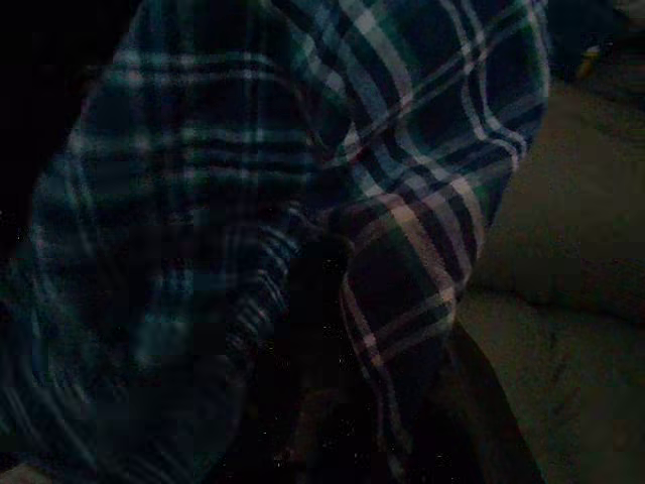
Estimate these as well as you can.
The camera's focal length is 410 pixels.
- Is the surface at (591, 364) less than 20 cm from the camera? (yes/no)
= No
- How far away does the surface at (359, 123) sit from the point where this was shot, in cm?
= 8.0
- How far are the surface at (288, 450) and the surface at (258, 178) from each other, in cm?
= 4.7
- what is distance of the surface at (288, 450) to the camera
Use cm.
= 6.0
